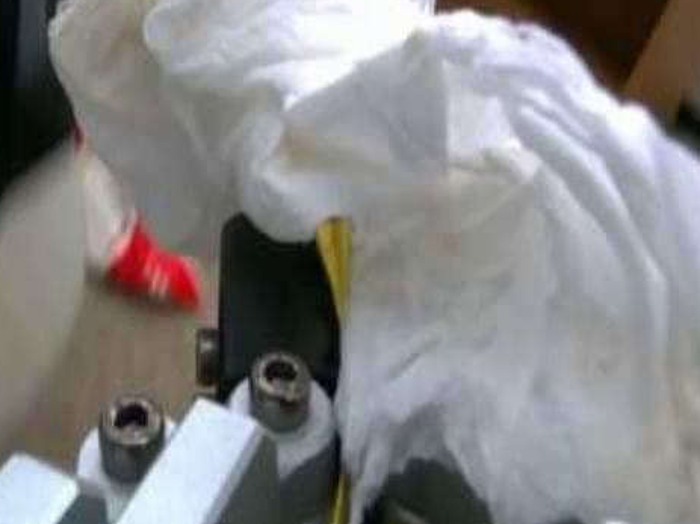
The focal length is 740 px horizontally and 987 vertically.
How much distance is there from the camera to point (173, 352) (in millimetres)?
575

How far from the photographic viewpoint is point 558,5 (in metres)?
1.452

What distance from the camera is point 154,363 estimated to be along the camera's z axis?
0.560 meters

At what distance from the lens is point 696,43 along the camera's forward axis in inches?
52.85

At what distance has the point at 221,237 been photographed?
0.116 metres

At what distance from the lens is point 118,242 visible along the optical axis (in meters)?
0.587
